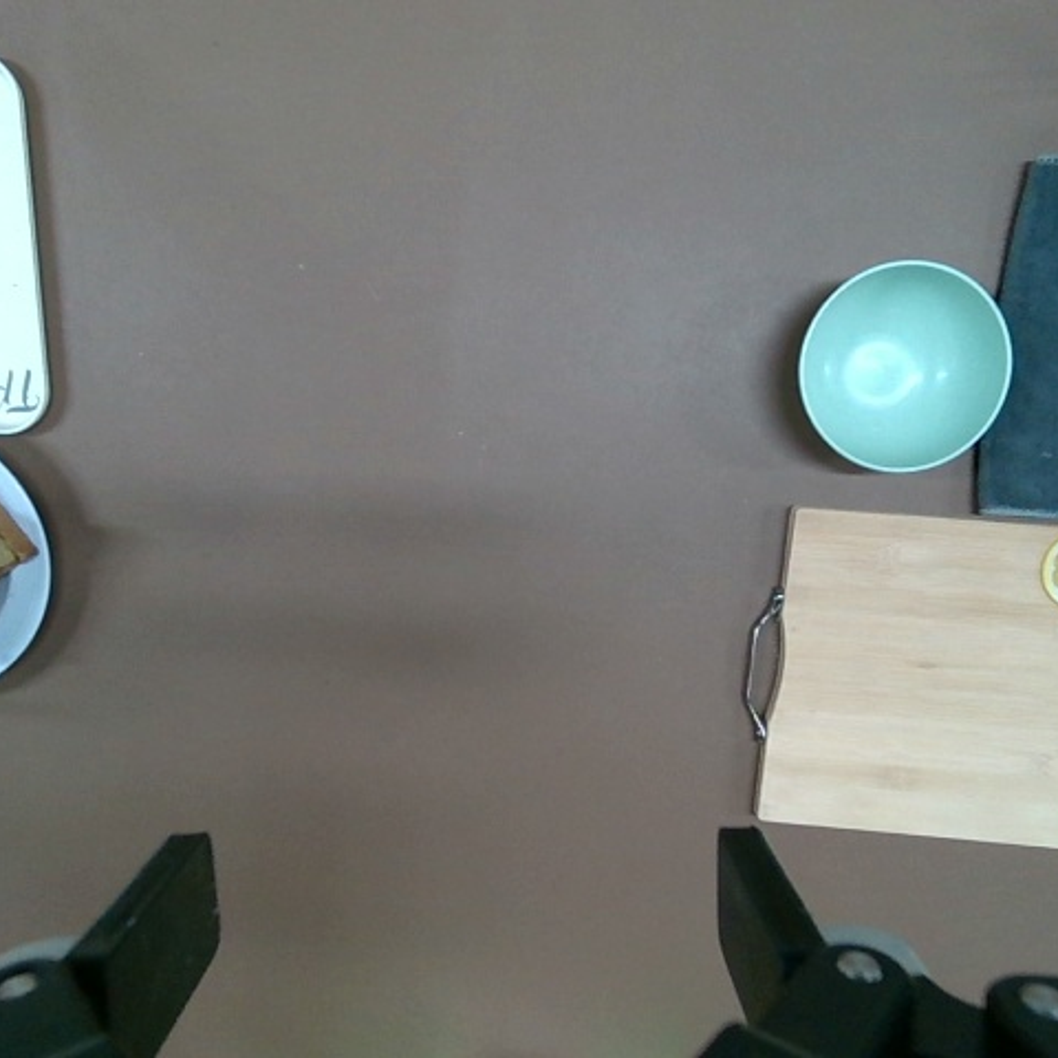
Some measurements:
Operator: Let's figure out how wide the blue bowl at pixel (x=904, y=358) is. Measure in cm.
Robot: ~12.9 cm
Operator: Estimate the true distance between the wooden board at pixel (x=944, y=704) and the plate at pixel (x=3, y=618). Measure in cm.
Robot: ~69.5 cm
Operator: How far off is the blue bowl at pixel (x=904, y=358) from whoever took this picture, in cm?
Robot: ~57.7 cm
